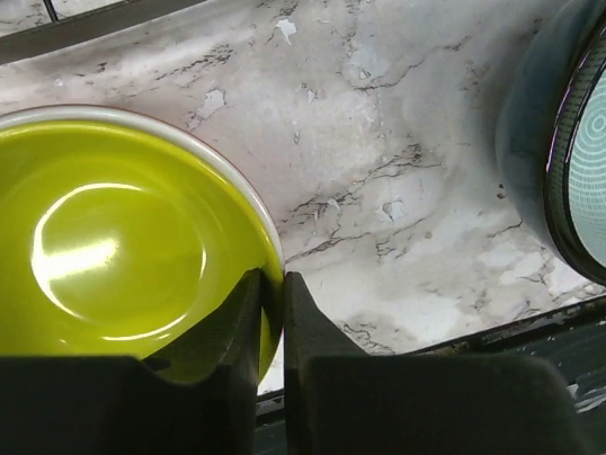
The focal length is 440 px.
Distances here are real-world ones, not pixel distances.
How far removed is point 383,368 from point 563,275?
264mm

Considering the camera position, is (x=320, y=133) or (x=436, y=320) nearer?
(x=320, y=133)

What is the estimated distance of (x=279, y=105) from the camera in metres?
0.18

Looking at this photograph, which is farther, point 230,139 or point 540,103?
point 230,139

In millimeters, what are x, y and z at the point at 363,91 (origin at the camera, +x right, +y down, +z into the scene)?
(26, -58, 188)

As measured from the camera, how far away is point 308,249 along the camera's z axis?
8.31 inches

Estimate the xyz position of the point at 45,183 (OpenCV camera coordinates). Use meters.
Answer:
(-0.087, -0.015, 0.146)

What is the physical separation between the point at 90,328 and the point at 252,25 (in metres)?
0.14

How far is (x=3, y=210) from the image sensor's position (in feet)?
0.47

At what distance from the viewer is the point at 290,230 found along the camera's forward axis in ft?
0.67

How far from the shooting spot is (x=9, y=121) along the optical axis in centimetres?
11.9

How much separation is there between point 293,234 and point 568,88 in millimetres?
121

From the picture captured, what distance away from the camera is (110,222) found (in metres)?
0.16

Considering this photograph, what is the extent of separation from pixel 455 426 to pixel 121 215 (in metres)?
0.15

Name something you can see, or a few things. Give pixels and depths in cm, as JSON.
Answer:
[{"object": "yellow-green bowl", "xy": [99, 242], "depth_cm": 16.4}]

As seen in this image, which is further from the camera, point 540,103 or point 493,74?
point 493,74

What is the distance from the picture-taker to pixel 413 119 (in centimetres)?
19.8

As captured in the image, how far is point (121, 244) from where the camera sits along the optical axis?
166 mm
